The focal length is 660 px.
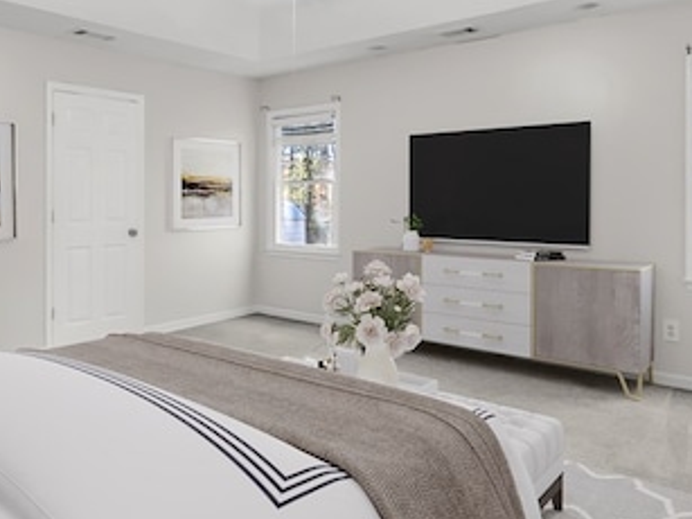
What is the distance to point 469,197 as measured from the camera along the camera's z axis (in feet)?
16.4

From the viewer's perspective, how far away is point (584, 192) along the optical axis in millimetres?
4553

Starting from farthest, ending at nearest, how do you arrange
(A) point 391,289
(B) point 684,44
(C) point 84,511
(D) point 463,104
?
(D) point 463,104 > (B) point 684,44 > (A) point 391,289 > (C) point 84,511

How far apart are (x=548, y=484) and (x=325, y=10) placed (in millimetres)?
3812

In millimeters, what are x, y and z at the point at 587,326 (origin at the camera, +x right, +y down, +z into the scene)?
(1451, 389, 4200)

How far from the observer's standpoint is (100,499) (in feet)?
3.67

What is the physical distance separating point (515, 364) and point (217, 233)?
9.29 ft

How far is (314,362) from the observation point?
2.87m

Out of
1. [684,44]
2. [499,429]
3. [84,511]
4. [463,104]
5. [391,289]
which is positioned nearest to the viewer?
[84,511]

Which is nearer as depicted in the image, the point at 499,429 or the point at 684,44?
the point at 499,429

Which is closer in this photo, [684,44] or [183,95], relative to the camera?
[684,44]

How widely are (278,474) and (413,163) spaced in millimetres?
4190

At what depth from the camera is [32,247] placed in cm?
458

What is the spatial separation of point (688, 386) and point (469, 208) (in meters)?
1.78

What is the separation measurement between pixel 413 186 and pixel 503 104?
3.09 ft

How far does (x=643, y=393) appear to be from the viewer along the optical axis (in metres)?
4.20

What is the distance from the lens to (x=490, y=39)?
4881 millimetres

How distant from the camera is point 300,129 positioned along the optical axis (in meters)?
6.11

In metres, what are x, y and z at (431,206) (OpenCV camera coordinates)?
(0.65, -0.43, 5.22)

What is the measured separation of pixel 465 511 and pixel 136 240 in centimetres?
424

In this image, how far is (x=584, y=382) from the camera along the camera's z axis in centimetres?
444

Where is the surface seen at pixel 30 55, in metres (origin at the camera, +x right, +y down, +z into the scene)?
(-2.27, -1.47, 4.44)

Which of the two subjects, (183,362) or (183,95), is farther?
(183,95)
